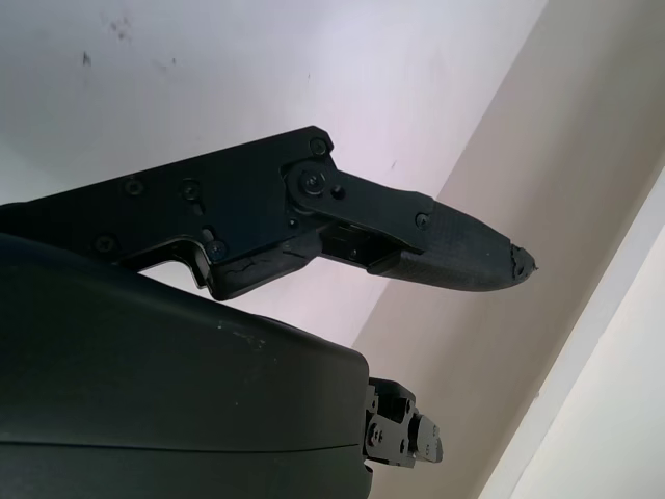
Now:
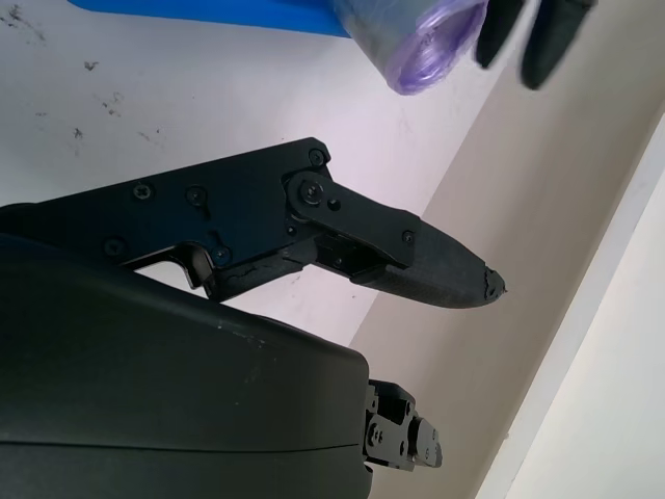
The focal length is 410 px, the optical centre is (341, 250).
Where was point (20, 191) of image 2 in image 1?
[29, 125]
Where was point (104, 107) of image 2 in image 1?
[112, 30]
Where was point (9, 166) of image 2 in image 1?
[15, 96]
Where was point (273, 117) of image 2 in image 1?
[296, 50]
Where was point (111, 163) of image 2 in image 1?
[124, 97]
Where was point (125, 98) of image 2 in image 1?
[135, 20]
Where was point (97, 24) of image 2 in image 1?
out of view
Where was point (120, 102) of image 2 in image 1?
[129, 25]
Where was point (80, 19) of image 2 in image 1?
out of view
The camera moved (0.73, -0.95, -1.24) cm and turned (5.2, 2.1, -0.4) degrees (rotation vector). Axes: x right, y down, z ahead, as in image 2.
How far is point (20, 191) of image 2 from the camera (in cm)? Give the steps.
Same point in image 1: (29, 125)
Lens distortion: small
Without the rotation = (29, 125) rotated by (-5.2, -2.1, 0.4) degrees = (13, 159)
Shift in y = 159 − 191 = -32 px
Pixels from centre = 159 − 250 = -91 px
Depth = (focal length × move down − pixels from centre × move ahead) / shift = (410 × (-0.95) − (-91) × (-1.24)) / (-32) = (-389.5 − 112.84) / (-32) = -502.34 / (-32) = 15.7 cm
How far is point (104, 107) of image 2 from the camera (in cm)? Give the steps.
Same point in image 1: (112, 30)
Lens distortion: small
Without the rotation = (112, 30) rotated by (-5.2, -2.1, 0.4) degrees = (104, 70)
Shift in y = 70 − 107 = -37 px
Pixels from centre = 70 − 250 = -180 px
Depth = (focal length × move down − pixels from centre × move ahead) / shift = (410 × (-0.95) − (-180) × (-1.24)) / (-37) = (-389.5 − 223.2) / (-37) = -612.7 / (-37) = 16.6 cm
